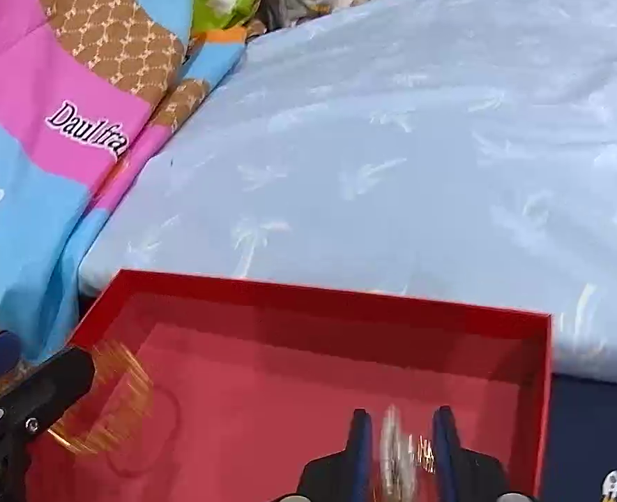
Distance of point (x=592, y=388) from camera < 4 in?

nope

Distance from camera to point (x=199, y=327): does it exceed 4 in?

yep

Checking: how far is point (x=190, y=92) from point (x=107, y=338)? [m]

0.333 m

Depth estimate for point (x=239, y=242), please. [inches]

10.2 in

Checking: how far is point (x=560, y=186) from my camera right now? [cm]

22.2 cm

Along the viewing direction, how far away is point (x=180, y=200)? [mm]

320 mm

